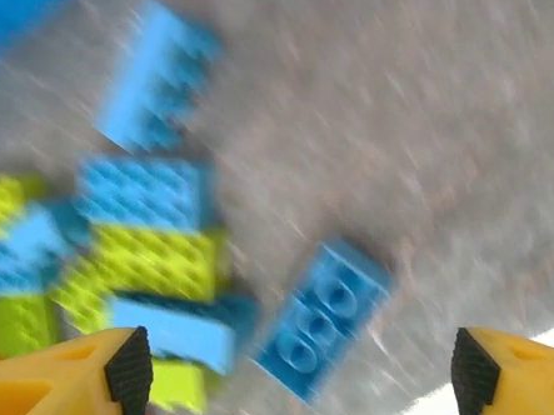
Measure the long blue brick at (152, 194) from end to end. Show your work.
Physical size ~ 6.8 cm
Endpoints: (80, 192), (212, 196)
Apparent size = sqrt((212 - 80)**2 + (196 - 192)**2) = 132 px
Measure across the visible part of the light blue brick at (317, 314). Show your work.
Physical size ~ 3.1 cm
Endpoints: (290, 294), (351, 339)
Apparent size = sqrt((351 - 290)**2 + (339 - 294)**2) = 76 px
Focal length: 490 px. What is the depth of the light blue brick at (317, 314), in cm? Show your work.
Depth = focal length * physical size / apparent size = 490 * 3.1 / 76 = 20.0 cm
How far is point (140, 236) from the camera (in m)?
0.234
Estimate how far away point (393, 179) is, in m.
0.210
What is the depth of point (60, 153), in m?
0.271
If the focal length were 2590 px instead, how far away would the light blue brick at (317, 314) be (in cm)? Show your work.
Depth = focal length * physical size / apparent size = 2590 * 3.1 / 76 = 105.6 cm
